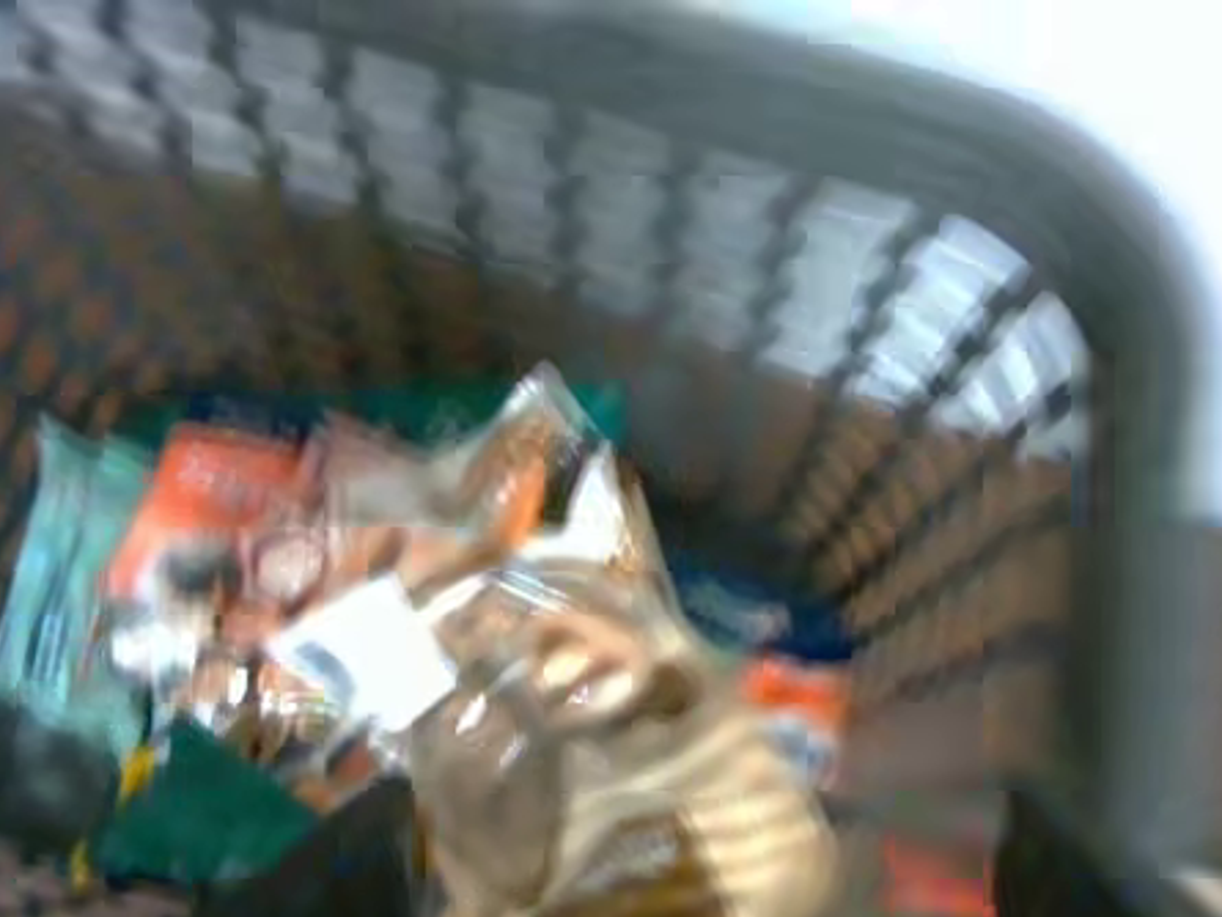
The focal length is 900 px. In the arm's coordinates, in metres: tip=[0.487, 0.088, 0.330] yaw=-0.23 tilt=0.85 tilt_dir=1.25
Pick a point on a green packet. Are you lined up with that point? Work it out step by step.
Green packet: pixel (94, 476)
Where the gripper would land, going straight down: (645, 867)
Error right in the picture ≈ -0.244 m
Error up in the picture ≈ 0.155 m
Picture right, in the arm's axes = (cos(yaw), sin(yaw)) = (cos(-0.23), sin(-0.23)) = (0.974, -0.228)
Picture up, in the arm's axes = (-sin(yaw), cos(yaw)) = (0.228, 0.974)
Move = error right * picture right + error up * picture up = -0.244 * (0.974, -0.228) + 0.155 * (0.228, 0.974) = (-0.202, 0.207) m
Goal = tip + move = (0.487, 0.088) + (-0.202, 0.207) = (0.285, 0.295) m
Distance to move = sqrt((-0.202)^2 + 0.207^2) = 0.289 m
Lined up (within 0.02 m)? 0.289 >= 0.02, so no
